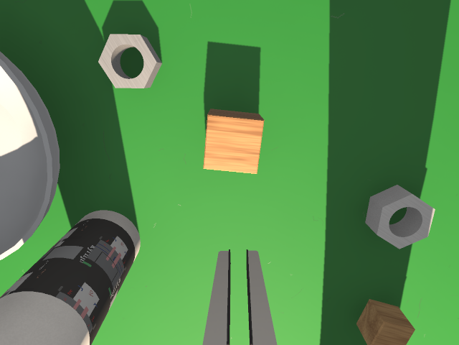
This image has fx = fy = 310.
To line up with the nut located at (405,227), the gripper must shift right.
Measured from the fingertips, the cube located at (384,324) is 19 centimeters away.
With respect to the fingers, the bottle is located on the left.
